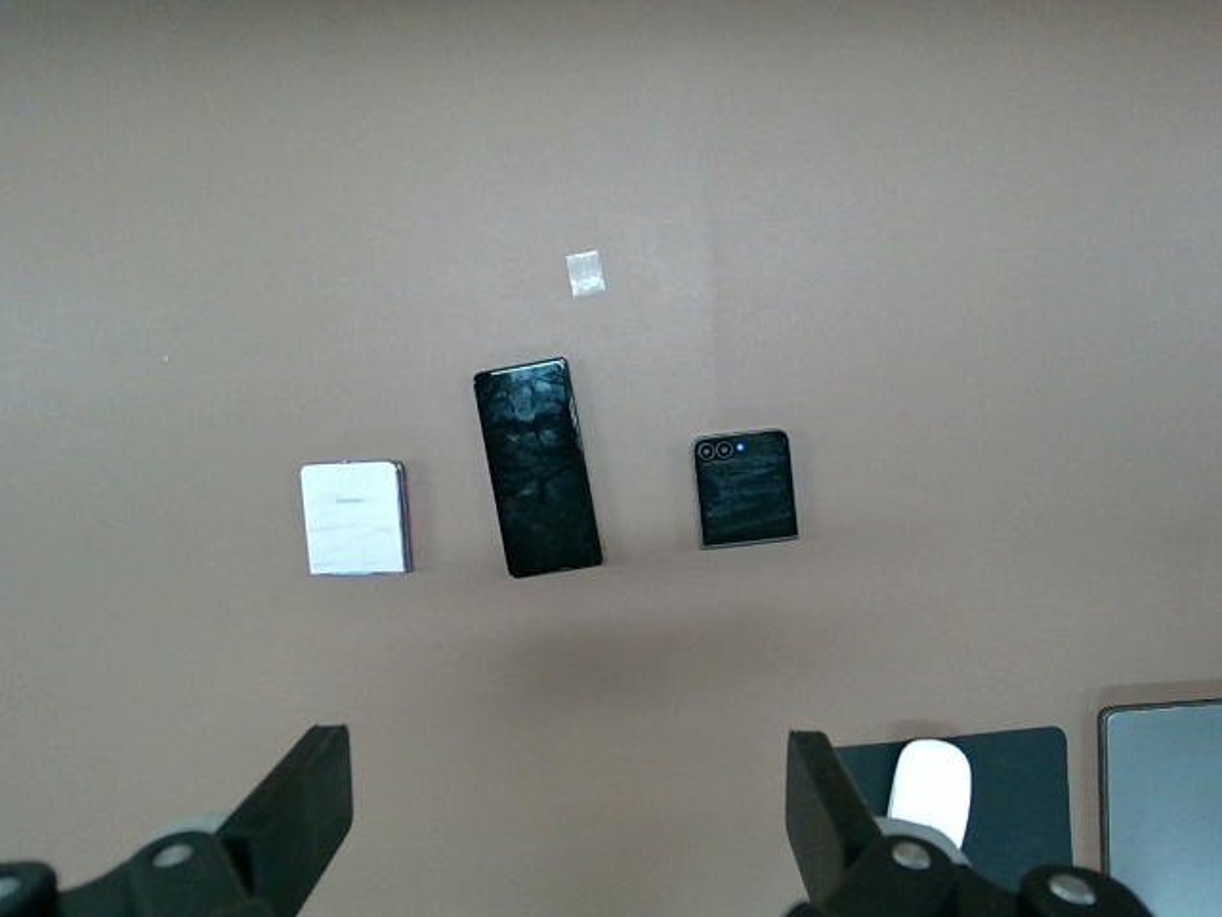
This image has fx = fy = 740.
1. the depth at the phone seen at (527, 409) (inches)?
21.4in.
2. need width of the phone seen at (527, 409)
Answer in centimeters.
6.8cm.
